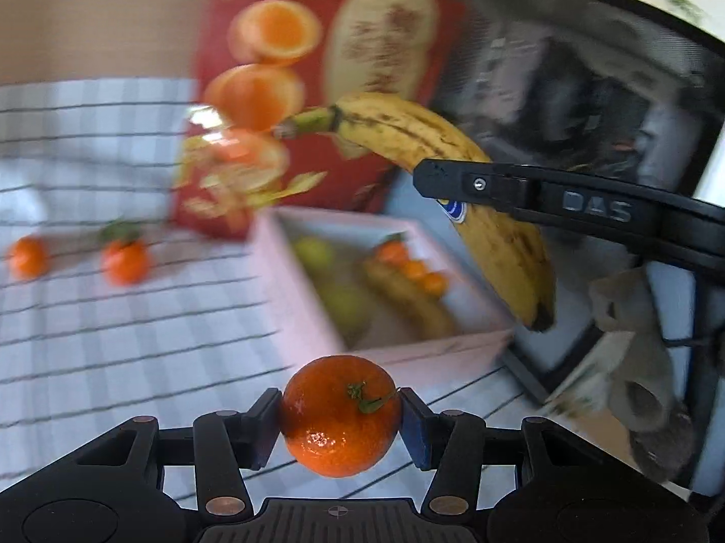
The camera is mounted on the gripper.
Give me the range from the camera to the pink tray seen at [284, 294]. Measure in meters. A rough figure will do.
0.31
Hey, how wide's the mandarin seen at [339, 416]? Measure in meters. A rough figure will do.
0.04
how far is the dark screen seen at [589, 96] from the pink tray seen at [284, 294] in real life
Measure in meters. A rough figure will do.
0.44
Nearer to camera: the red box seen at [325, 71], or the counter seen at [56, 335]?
counter
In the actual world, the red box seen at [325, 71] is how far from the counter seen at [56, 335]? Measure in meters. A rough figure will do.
0.34
